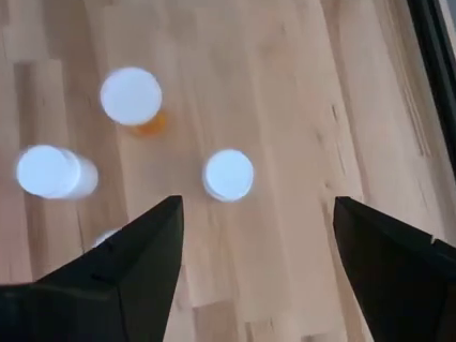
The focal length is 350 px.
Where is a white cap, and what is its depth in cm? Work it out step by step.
Position in the image: (131, 89)
Endpoints: (101, 96), (161, 96)
Span in pixels = 161 − 101 = 60 px
True span ≈ 4.5 cm
Depth = focal length × true span ÷ span in pixels = 350 × 4.5 ÷ 60 = 26.2 cm
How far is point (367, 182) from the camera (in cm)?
33.6
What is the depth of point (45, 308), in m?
0.040
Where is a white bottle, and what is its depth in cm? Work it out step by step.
Position in the image: (57, 175)
Endpoints: (52, 198), (62, 148)
Span in pixels = √((62 − 52)² + (198 − 148)²) = 51 px
True span ≈ 3.6 cm
Depth = focal length × true span ÷ span in pixels = 350 × 3.6 ÷ 51 = 24.7 cm
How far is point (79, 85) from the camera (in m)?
0.330
